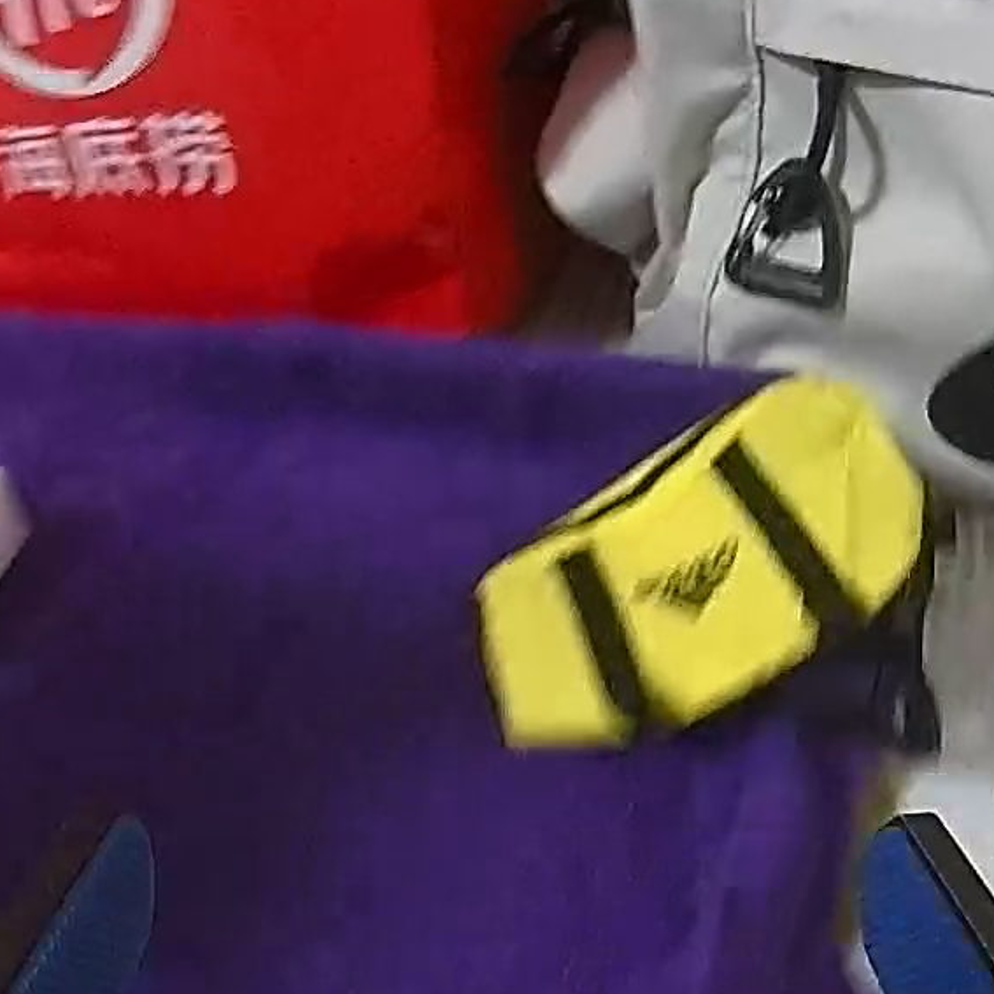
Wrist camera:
Q: Which is nearest the camera out of the yellow pouch at (763, 535) and the purple towel at (227, 639)?
a: the yellow pouch b: the purple towel
A: a
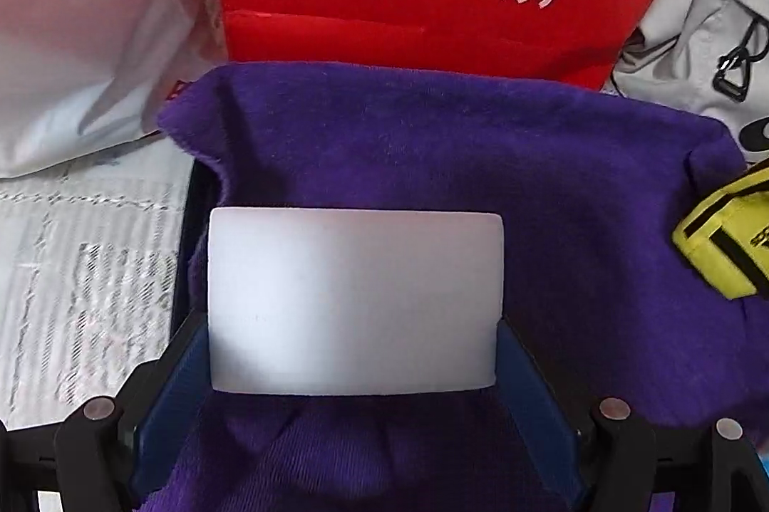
Q: Which is nearest the camera out of the purple towel at (303, 487) and the white foam-like block at (319, 300)?
a: the white foam-like block b: the purple towel
A: a
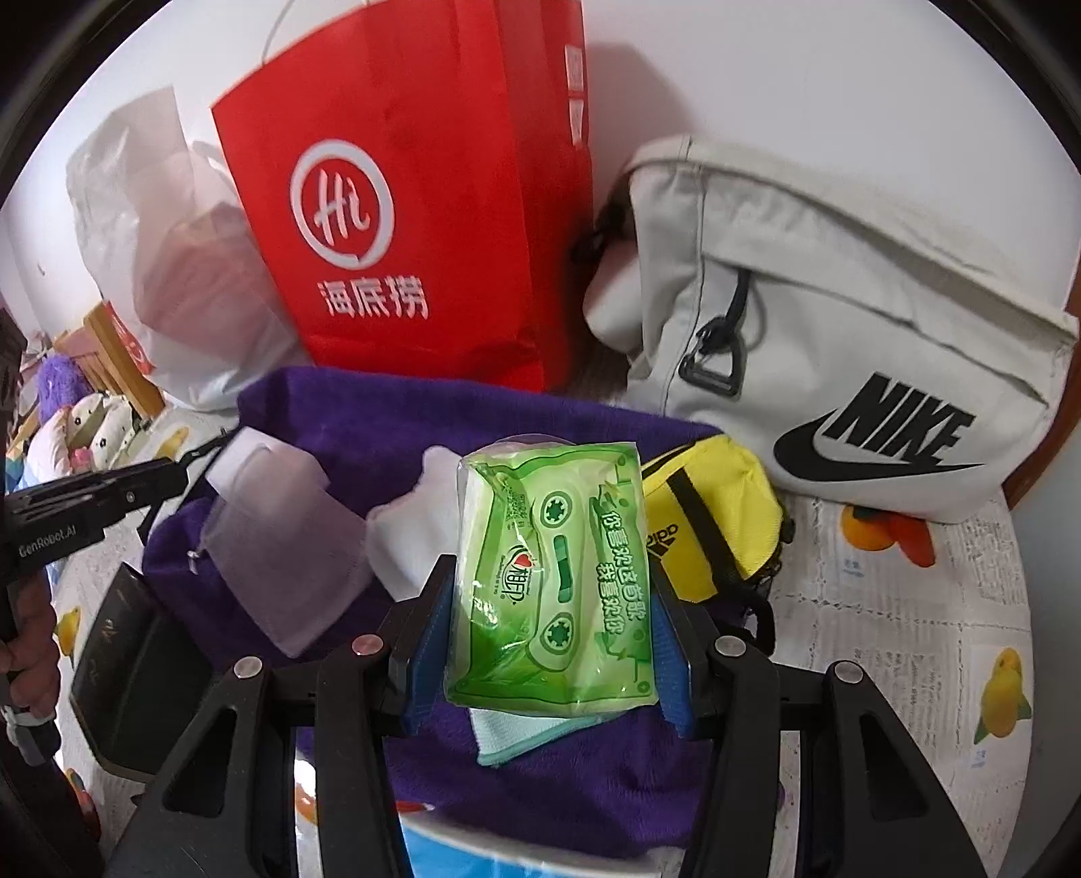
Q: Which is nearest the camera out of the yellow pouch at (718, 523) and the green tissue pack at (549, 629)?
a: the green tissue pack b: the yellow pouch
A: a
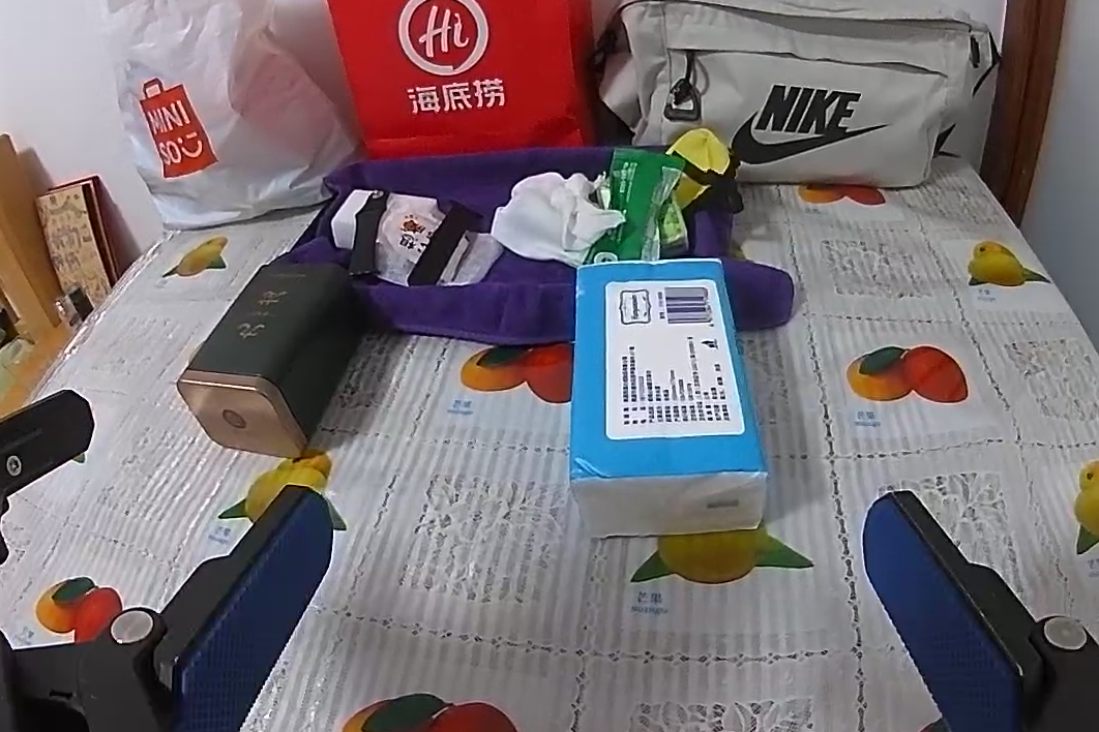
Q: Which is nearest the camera out of the purple towel at (525, 301) and the white cloth at (547, 221)?
a: the purple towel b: the white cloth
A: a
